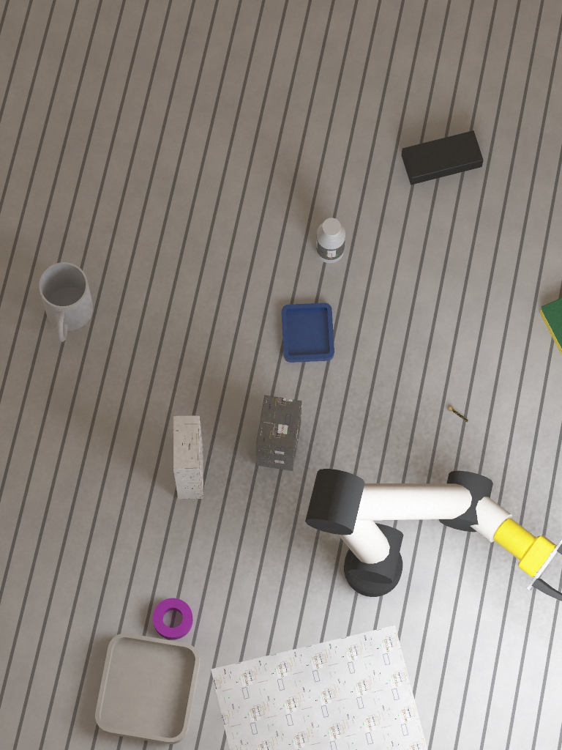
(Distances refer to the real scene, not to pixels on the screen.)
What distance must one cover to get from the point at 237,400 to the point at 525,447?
0.471 meters

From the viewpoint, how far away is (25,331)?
3.588 metres

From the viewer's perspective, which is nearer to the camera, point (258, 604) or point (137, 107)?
point (258, 604)

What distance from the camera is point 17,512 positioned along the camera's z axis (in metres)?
3.495

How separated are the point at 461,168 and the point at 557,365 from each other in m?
0.372

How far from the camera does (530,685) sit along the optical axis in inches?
134.37

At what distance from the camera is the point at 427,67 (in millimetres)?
3736

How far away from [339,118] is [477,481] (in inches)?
28.21

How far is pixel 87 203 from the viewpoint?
3657 millimetres

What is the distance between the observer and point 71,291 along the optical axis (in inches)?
141.94

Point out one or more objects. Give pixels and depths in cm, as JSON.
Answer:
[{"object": "mug", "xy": [66, 297], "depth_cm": 360.2}, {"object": "bottle", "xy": [330, 241], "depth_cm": 354.7}]

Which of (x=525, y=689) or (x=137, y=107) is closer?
(x=525, y=689)

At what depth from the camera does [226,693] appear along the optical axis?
3408 mm

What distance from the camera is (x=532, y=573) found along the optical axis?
332.7 cm

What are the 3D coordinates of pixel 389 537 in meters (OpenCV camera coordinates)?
(0.166, 0.247, 3.340)

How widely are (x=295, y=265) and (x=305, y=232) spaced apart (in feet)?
0.200

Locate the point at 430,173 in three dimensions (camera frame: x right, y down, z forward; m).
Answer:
(0.249, -0.334, 3.645)

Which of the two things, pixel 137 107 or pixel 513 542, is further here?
pixel 137 107
